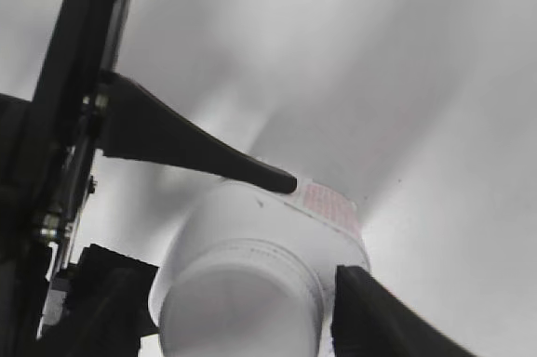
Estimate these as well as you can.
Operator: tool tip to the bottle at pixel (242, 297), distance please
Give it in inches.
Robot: Roughly 0.6 inches.
